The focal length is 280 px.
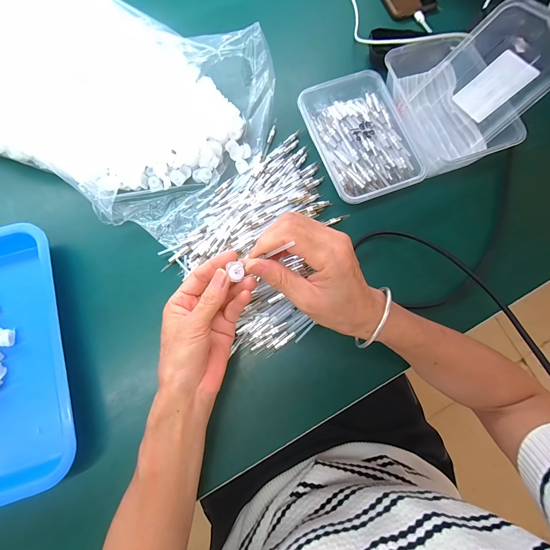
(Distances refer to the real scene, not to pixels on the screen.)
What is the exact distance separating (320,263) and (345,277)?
0.022 metres

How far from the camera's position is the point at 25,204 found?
0.370 meters

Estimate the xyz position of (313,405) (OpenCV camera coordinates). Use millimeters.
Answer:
(44, 148, 318)

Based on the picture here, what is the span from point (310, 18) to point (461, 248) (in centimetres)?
44.0

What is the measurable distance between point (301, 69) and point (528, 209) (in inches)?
22.18

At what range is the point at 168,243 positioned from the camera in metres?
0.352

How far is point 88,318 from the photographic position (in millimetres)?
332

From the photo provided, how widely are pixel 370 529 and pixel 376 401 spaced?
21.5 centimetres

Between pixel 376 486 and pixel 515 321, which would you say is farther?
pixel 376 486

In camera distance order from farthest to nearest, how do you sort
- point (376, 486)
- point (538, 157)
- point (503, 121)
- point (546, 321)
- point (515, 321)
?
point (546, 321)
point (538, 157)
point (503, 121)
point (376, 486)
point (515, 321)

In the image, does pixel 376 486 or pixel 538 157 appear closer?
pixel 376 486

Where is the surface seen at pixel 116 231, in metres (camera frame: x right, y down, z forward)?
(-0.199, -0.054, 0.353)

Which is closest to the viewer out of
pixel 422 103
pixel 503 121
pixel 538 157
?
pixel 503 121

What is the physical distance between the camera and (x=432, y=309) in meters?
0.352

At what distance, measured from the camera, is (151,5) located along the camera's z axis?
1.560 ft

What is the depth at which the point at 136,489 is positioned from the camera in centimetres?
24.0

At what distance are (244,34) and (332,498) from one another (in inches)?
21.89

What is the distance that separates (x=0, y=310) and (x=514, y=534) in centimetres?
55.2

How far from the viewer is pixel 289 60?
1.436 feet

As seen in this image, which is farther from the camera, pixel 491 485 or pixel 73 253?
pixel 491 485

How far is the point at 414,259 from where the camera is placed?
359 mm

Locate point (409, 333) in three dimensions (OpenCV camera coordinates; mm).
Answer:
(123, 53, 256)

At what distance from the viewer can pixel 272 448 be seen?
30.9cm
